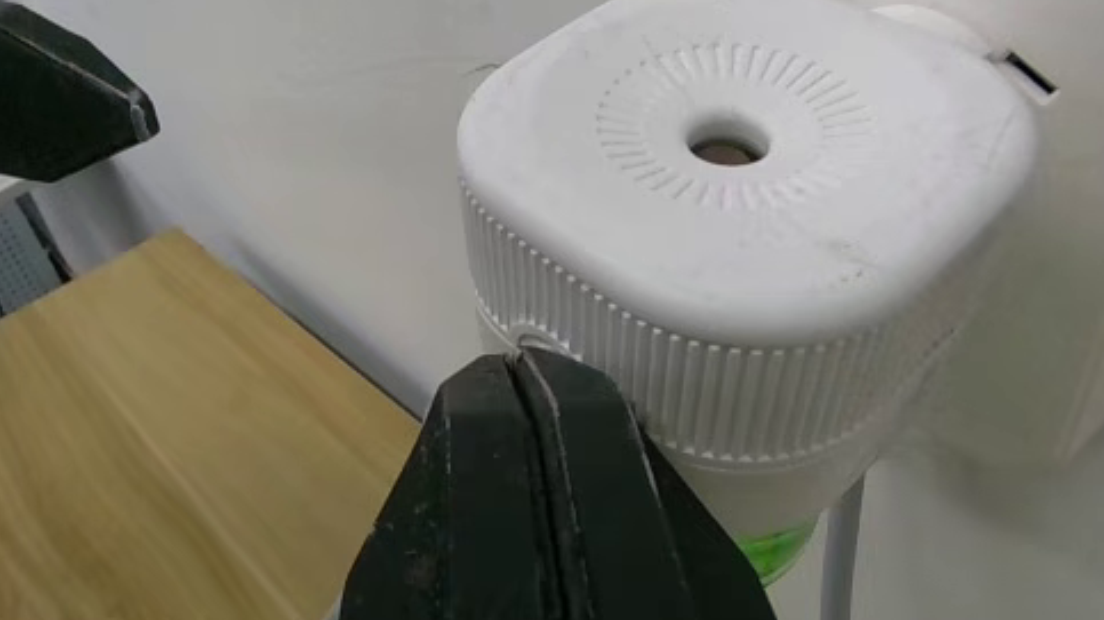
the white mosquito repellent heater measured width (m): 0.057
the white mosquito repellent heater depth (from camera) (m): 0.089
